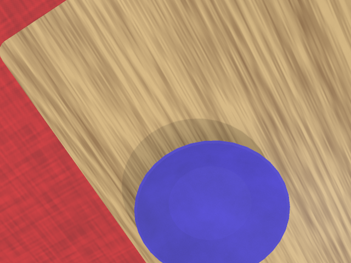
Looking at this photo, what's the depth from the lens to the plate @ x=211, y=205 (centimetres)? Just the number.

35.2

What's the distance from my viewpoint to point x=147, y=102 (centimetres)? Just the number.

32.4

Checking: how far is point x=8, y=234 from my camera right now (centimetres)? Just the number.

37.4

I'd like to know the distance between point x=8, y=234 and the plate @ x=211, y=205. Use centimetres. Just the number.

24.5

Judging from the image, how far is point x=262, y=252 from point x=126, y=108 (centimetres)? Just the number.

21.8

